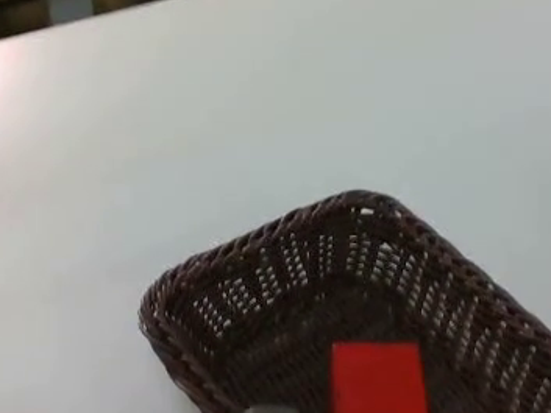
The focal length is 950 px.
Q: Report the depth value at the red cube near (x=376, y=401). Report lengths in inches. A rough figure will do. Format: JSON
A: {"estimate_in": 20}
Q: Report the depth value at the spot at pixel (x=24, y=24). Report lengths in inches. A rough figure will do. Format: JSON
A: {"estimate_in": 93}
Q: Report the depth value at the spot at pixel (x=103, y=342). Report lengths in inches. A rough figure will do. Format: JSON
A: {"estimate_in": 24}
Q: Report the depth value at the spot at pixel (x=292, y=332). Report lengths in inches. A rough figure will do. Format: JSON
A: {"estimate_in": 24}
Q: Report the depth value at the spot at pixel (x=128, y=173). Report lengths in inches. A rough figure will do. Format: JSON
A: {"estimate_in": 29}
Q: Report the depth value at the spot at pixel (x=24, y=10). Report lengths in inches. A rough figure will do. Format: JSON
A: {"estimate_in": 95}
